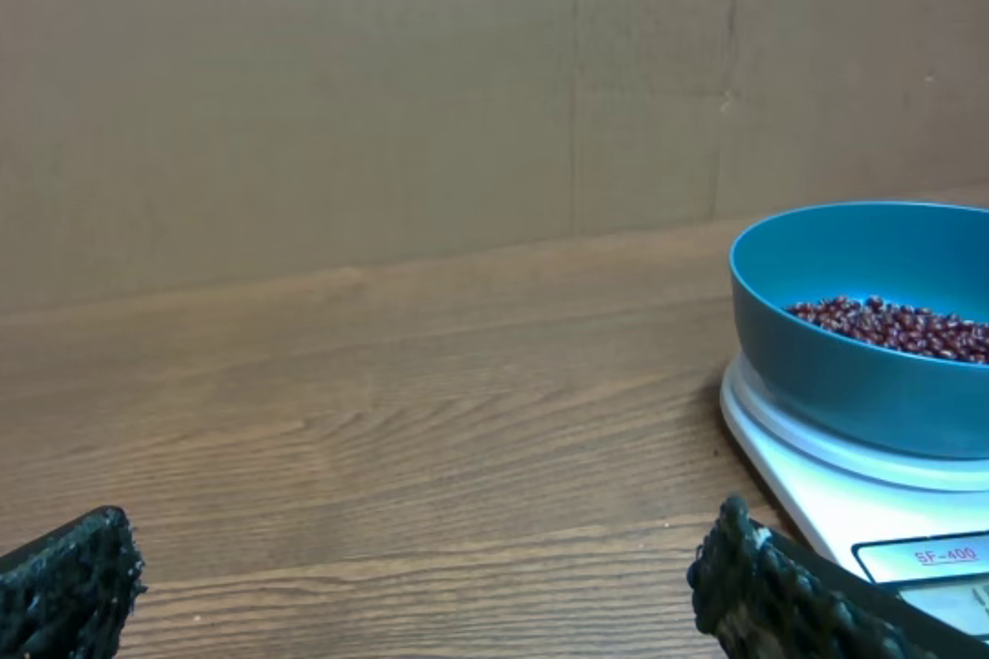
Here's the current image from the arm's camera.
Is the gripper going to be short of the scale at (905, 515) even after moving 30 cm in the direction it points? Return a boolean.
=> false
lateral delta fingertips to the display at (969, 603)
Answer in cm. Reply in plain English.
=> To line the gripper up with the display at (969, 603), it needs to move 20.6 cm to the right.
How far left or right should I steer the arm to line up with the round deep blue bowl at (922, 255)? Answer in cm. Reply in plain English.
=> The side-to-side move that centers the gripper on the round deep blue bowl at (922, 255) is 28.2 cm to the right.
wrist cam: the display at (969, 603) above or below the jaws' center line, how far
Answer in cm. Reply in plain English.
=> In the end effector frame, the vertical misalignment between the approach axis and the display at (969, 603) is 12.0 cm down.
gripper has to go left to reach the scale at (905, 515)? Return a boolean.
=> false
